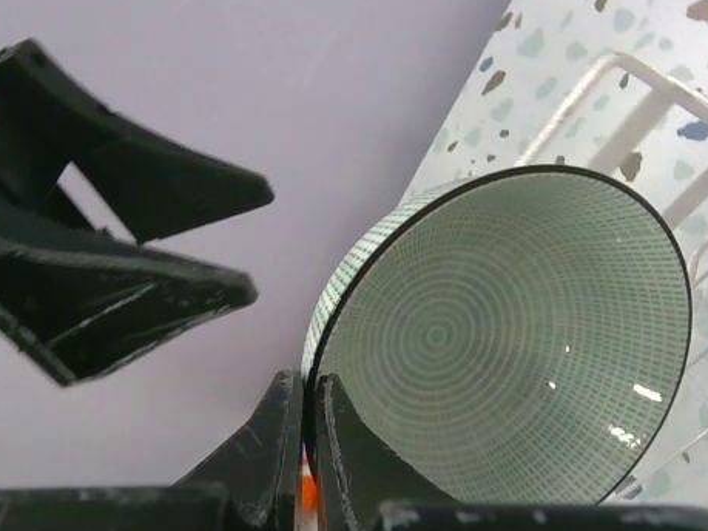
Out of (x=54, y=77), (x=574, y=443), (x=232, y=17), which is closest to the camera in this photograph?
(x=574, y=443)

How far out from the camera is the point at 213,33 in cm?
50.2

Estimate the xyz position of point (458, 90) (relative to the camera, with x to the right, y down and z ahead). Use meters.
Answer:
(0.096, -0.160, 0.578)

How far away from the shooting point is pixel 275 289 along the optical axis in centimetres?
64.7

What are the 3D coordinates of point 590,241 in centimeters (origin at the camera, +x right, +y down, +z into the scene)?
(6.2, -0.6, 16.4)

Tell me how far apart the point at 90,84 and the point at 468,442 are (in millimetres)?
448

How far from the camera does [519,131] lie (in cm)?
46.4

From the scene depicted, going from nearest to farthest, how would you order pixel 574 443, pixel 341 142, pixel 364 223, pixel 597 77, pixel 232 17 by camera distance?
pixel 574 443, pixel 597 77, pixel 232 17, pixel 341 142, pixel 364 223

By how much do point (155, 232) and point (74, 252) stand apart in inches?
3.85

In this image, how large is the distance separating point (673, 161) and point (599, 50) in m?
0.111

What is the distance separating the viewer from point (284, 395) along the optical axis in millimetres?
121

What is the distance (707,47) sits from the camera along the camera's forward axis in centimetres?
34.8

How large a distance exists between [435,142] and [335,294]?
0.441 m

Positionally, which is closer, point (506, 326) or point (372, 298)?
point (372, 298)

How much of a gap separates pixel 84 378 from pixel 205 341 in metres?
0.438

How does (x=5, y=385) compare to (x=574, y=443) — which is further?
(x=5, y=385)

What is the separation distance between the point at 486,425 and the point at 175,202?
0.581 ft

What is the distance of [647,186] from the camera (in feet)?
1.164

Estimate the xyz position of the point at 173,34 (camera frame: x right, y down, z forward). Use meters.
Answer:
(-0.146, -0.186, 0.494)

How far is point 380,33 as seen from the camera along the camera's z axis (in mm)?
538

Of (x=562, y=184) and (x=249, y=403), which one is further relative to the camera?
(x=249, y=403)

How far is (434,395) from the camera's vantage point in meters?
0.184

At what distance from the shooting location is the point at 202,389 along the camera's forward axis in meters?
0.695
